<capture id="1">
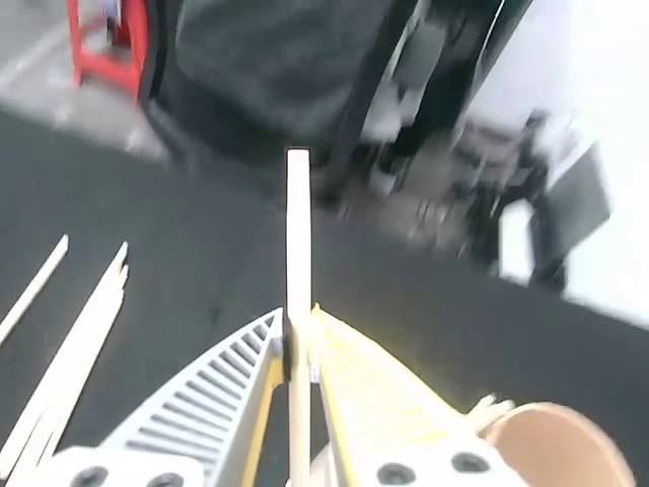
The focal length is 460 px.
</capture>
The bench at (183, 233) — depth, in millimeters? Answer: 475 mm
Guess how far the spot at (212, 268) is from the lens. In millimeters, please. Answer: 460 mm
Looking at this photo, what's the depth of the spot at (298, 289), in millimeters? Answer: 130 mm
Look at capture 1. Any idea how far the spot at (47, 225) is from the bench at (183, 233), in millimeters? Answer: 126 mm
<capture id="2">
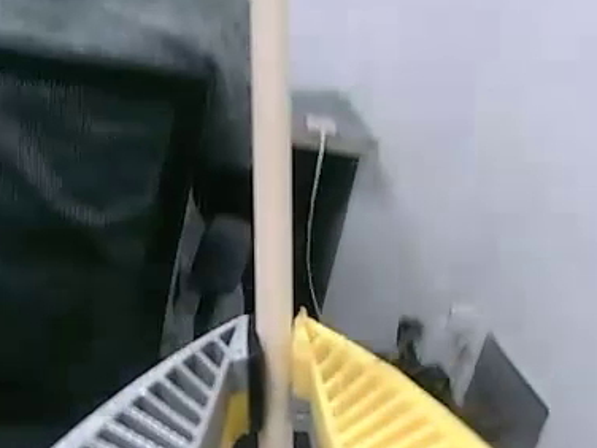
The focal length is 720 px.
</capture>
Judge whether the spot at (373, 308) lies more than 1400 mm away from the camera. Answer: Yes
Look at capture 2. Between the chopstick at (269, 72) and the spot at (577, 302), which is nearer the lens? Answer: The chopstick at (269, 72)
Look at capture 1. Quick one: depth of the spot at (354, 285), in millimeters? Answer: 485 mm
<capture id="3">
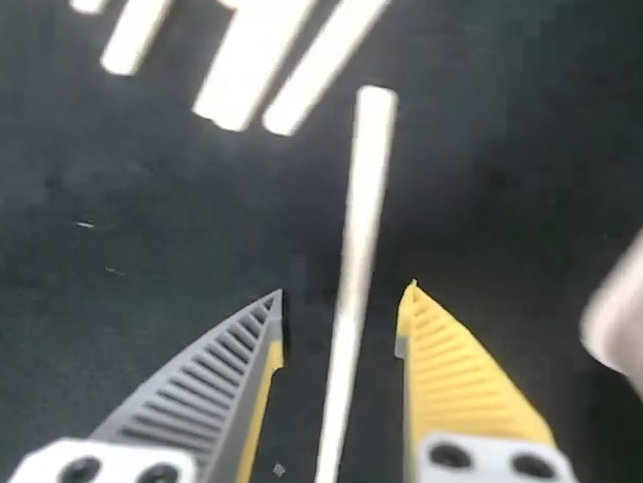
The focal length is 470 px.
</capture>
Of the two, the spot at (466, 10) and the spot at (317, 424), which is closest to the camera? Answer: The spot at (466, 10)
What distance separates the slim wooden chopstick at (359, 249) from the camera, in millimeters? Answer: 141 mm
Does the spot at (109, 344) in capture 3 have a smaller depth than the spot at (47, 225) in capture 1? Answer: Yes
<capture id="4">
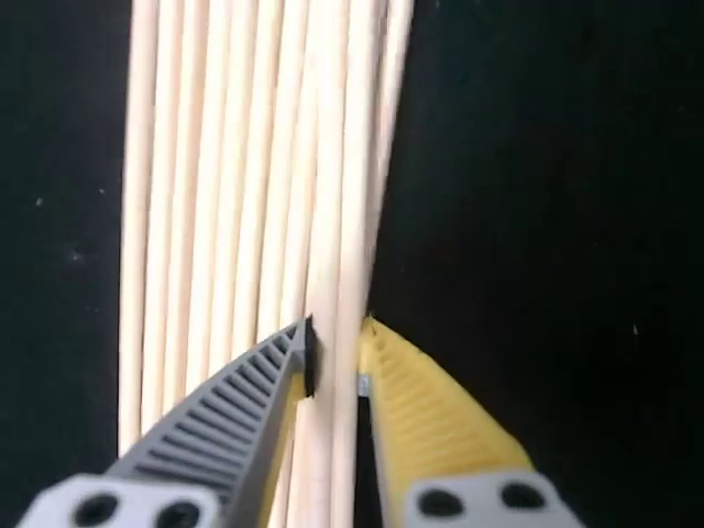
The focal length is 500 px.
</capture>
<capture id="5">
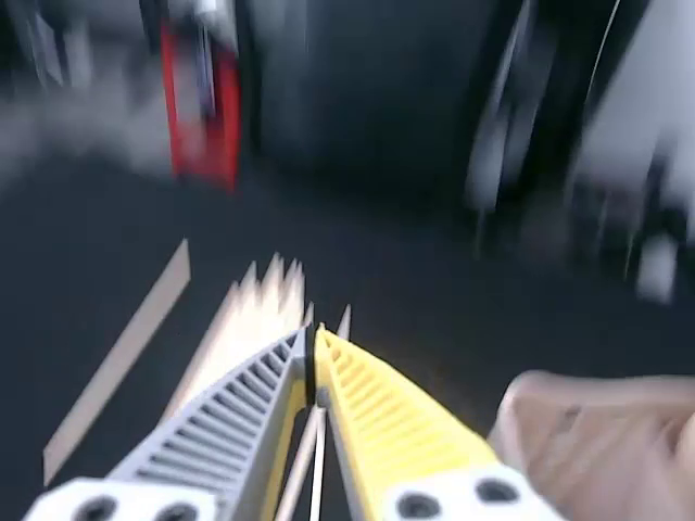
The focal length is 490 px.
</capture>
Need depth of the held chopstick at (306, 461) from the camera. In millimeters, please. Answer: 335 mm
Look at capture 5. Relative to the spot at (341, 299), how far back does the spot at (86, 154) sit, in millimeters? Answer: 115 mm
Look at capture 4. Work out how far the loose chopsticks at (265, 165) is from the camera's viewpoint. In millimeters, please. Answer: 116 mm
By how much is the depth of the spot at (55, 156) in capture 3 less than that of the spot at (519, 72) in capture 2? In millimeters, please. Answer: 1312 mm
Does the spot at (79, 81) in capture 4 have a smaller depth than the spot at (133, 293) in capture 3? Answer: Yes
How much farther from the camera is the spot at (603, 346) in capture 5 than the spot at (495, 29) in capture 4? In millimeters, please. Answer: 313 mm
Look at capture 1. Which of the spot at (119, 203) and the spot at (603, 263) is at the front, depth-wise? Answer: The spot at (119, 203)
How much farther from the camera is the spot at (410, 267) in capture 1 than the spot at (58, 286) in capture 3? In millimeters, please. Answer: 369 mm
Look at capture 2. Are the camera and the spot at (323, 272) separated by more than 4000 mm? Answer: No
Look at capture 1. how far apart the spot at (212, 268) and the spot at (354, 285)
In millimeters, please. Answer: 147 mm
